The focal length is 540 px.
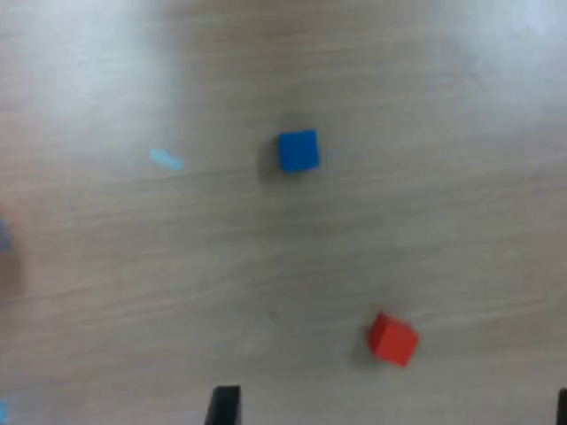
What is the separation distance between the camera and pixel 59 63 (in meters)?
0.375

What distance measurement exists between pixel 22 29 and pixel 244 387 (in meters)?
0.298

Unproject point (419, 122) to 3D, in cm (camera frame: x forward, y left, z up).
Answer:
(39.5, -10.0, 6.7)

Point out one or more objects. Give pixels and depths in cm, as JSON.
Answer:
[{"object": "blue cube", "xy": [299, 150], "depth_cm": 36.6}, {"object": "red cube", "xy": [392, 339], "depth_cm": 38.6}]

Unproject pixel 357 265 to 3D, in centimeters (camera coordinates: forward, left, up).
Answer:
(40.5, -5.6, -3.8)

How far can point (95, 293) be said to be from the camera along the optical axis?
1.297ft

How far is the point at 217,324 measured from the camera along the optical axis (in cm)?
40.4

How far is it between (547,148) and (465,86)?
78 millimetres

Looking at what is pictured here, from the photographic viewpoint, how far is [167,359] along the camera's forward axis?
0.404m

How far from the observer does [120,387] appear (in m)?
0.404

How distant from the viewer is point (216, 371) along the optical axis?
16.05 inches

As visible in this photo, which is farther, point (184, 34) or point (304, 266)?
point (304, 266)

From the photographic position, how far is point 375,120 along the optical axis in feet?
1.290

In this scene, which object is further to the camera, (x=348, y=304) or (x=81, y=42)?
(x=348, y=304)

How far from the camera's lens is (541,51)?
0.395m

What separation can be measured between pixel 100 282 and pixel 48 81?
0.145 m

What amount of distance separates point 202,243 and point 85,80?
5.48 inches
